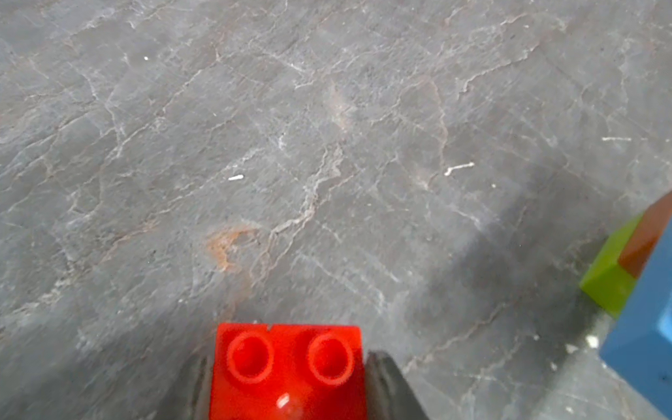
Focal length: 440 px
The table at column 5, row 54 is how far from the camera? 17 cm
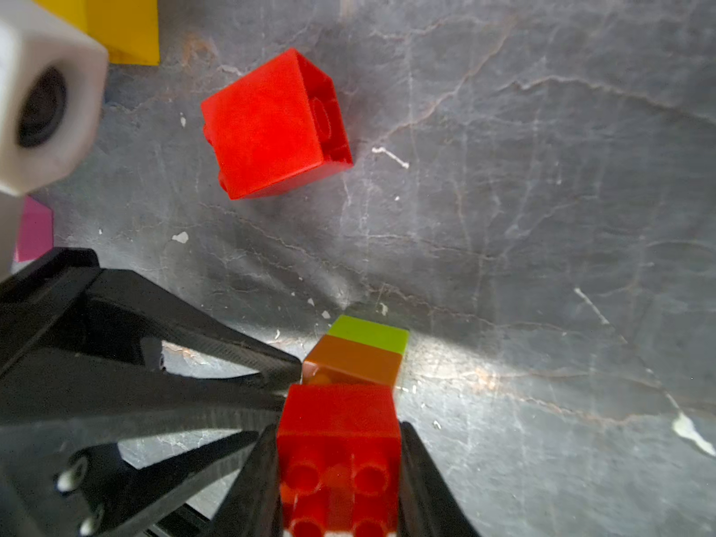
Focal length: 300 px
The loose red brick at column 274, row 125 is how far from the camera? 9 cm
